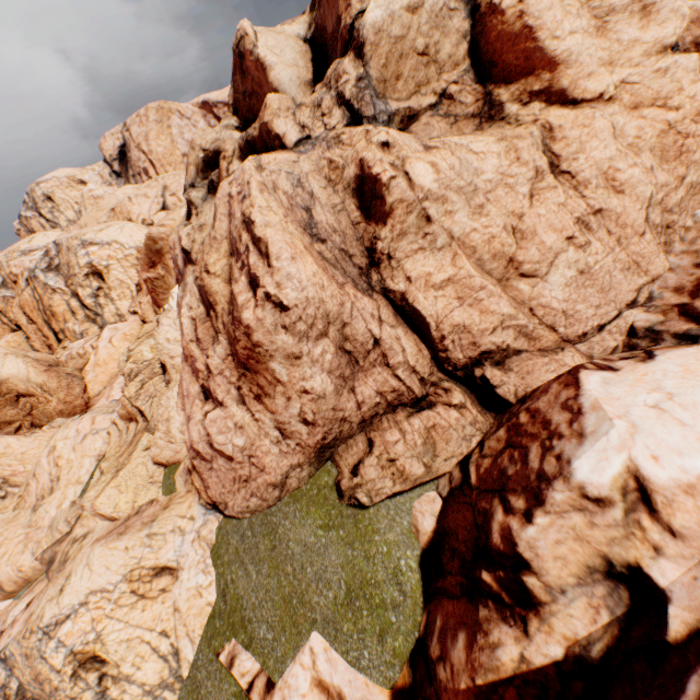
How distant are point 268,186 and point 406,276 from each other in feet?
10.0

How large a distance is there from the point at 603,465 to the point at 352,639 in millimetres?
4939

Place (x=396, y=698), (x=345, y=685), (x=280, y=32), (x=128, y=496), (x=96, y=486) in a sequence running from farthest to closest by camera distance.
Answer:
(x=96, y=486)
(x=128, y=496)
(x=280, y=32)
(x=345, y=685)
(x=396, y=698)

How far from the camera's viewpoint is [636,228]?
19.6 ft

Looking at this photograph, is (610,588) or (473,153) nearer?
(610,588)

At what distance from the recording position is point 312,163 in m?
6.97

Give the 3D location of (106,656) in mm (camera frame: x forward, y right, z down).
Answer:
(7418, -5158, 6502)

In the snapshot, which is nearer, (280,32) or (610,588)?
(610,588)

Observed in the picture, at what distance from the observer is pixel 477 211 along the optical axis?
20.8 feet

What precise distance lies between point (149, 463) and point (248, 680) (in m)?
6.68

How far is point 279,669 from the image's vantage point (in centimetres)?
641

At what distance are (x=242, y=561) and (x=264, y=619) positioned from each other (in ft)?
4.24

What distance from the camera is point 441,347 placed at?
670 centimetres

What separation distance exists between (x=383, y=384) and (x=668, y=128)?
21.1 ft

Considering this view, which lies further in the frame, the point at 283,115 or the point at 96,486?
the point at 96,486

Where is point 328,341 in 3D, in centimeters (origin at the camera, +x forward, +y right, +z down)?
(635, -39, -15)

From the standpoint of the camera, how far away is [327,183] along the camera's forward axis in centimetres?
697

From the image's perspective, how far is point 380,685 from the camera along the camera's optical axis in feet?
18.1

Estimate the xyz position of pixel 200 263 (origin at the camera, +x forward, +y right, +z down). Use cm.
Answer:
(819, -349, -203)

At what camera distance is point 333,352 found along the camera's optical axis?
6430mm

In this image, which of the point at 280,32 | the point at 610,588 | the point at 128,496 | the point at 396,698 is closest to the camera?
the point at 610,588

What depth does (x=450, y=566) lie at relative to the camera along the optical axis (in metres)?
5.54

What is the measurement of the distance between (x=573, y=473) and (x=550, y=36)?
700cm
